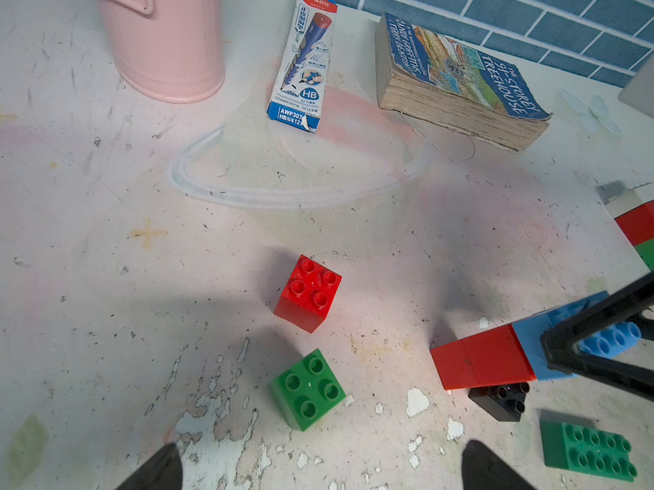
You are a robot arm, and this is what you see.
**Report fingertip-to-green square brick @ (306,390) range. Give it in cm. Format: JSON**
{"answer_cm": 7}

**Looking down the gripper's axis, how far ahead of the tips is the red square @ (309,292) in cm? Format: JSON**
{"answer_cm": 10}

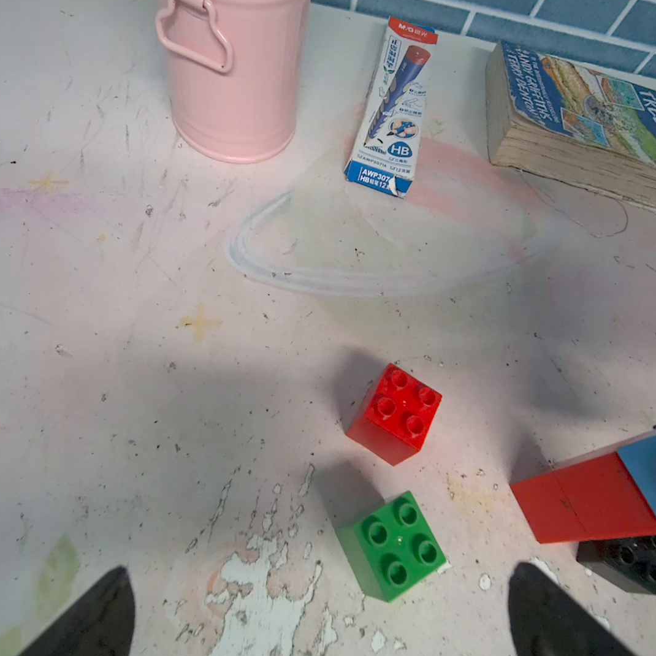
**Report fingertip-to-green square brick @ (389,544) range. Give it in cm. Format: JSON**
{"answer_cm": 10}

